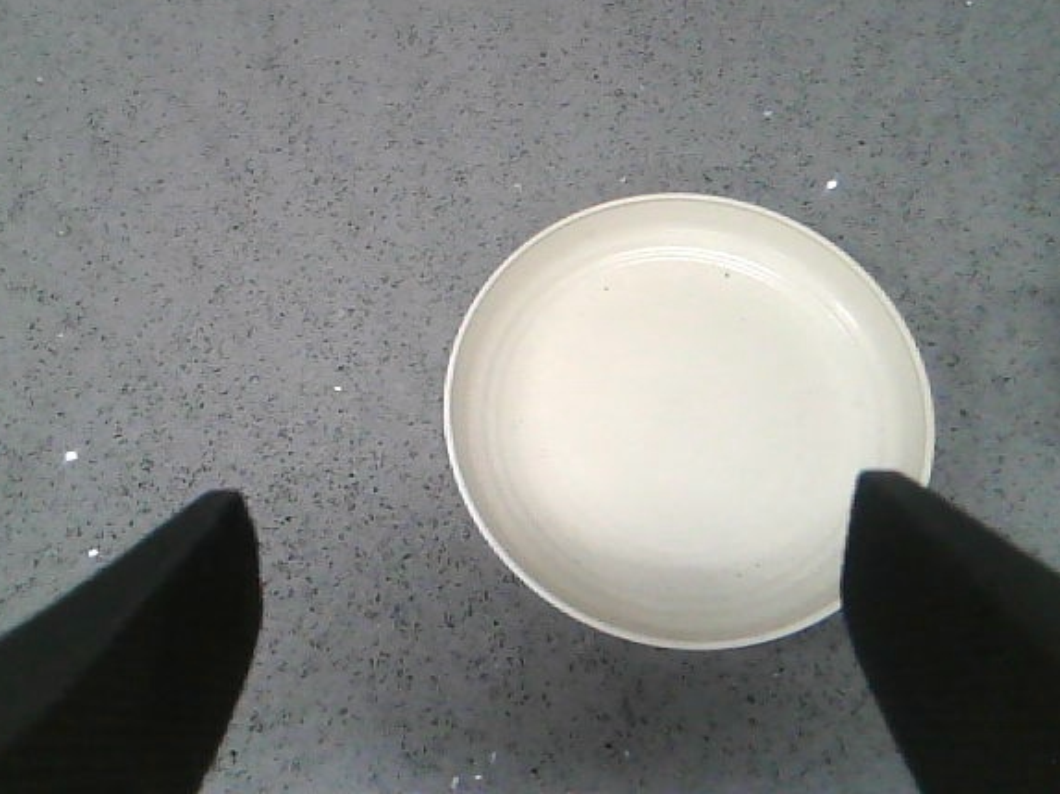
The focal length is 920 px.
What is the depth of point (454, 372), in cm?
37.8
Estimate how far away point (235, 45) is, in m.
0.508
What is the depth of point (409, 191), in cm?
45.7
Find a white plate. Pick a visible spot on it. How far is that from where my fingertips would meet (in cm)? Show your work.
Where the fingertips would meet: at (549, 539), depth ≈ 12.0 cm
White plate: at (677, 376), depth ≈ 39.2 cm
Ahead = object depth - fingertip depth = 39.2 - 12.0 = 27.2 cm
Right of the fingertips ≈ 5.5 cm
Down from the fingertips ≈ -0.2 cm
Straight-line distance = sqrt(ahead^2 + right^2 + down^2) = sqrt(27.2^2 + 5.5^2 + (-0.2)^2) = 27.8 cm
